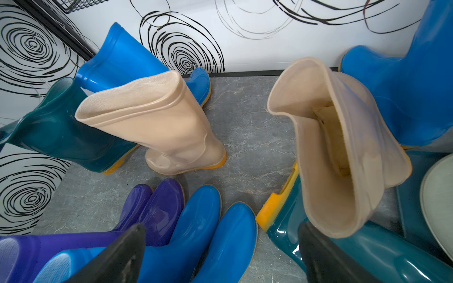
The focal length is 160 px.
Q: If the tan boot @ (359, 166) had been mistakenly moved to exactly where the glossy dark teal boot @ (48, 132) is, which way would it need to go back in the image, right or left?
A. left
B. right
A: B
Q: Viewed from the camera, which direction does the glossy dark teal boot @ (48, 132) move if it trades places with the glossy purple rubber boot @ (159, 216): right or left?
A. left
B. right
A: B
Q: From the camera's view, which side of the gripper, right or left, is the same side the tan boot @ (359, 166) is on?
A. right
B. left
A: A
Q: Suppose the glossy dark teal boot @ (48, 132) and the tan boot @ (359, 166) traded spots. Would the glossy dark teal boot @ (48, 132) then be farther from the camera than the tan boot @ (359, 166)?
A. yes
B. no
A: B
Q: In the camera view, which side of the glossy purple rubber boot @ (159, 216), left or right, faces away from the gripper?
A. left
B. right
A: A
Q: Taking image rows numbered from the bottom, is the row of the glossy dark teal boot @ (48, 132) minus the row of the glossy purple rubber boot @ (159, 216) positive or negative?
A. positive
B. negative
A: A
